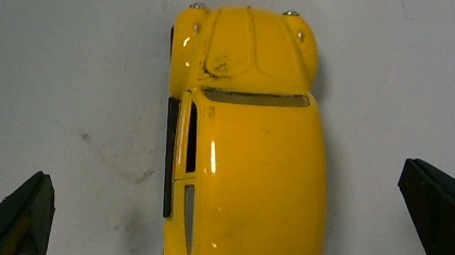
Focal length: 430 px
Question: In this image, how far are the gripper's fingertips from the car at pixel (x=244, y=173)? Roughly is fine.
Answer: 1cm

